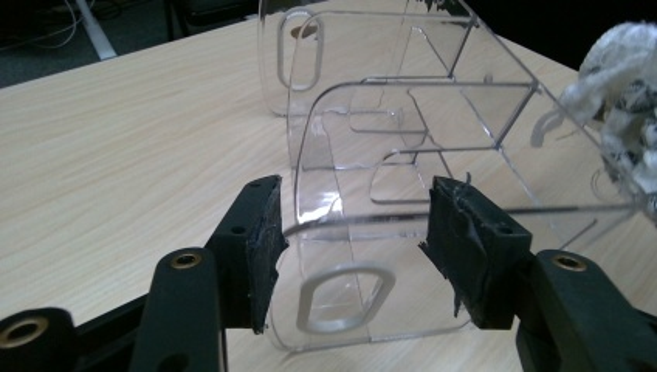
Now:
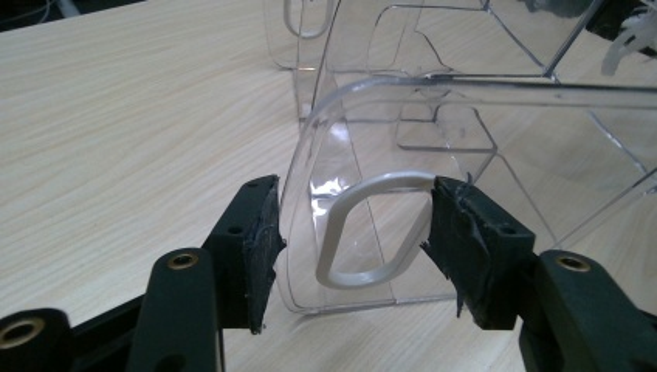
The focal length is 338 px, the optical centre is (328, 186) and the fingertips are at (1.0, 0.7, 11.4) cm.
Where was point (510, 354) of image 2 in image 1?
out of view
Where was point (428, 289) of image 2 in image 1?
[399, 328]
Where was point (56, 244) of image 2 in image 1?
[85, 273]
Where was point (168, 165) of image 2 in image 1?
[178, 203]
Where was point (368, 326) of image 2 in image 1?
[346, 360]
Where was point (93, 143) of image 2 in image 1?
[116, 183]
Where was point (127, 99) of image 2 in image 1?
[146, 141]
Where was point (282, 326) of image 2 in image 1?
[272, 362]
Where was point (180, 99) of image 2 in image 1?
[190, 142]
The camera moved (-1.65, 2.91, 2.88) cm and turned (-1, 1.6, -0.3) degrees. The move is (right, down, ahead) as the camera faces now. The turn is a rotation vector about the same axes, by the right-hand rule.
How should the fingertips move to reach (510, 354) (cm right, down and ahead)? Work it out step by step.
In image 1: out of view, so can't triangulate
Estimated depth ≈ 17.8 cm
Right of the camera ≈ 9.7 cm
Down from the camera ≈ 9.0 cm
Offset = (right, down, depth) − fingertips = (9.7, 9.0, 17.8) − (1.0, 0.7, 11.4) = (8.7, 8.3, 6.4) cm
Would the fingertips close on that exact spot? no
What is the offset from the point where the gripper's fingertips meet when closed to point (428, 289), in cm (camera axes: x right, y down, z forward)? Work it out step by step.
In image 1: (399, 328)
Lens distortion: small
Corrected for the turn = (399, 328) rotated by (1, -1.6, 0.3) degrees = (388, 321)
Parallax in x = 388 − 428 = -40 px
Pixels from centre = 388 − 328 = 60 px
Depth = (focal length × move right − pixels from centre × move ahead) ÷ parallax = (338 × (-1.65) − 60 × 2.88) ÷ (-40) = (-557.7 − 172.8) ÷ (-40) = -730.5 ÷ (-40) = 18.3 cm
Right of the camera = (x − centre x) × depth ÷ focal length = (428 − 328) × 18.3 ÷ 338 = 5.4 cm
Down from the camera = (y − centre y) × depth ÷ focal length = (289 − 186) × 18.3 ÷ 338 = 5.6 cm
Offset = (right, down, depth) − fingertips = (5.4, 5.6, 18.3) − (1.0, 0.7, 11.4) = (4.4, 4.9, 6.9) cm
Would the fingertips close on that exact spot? no
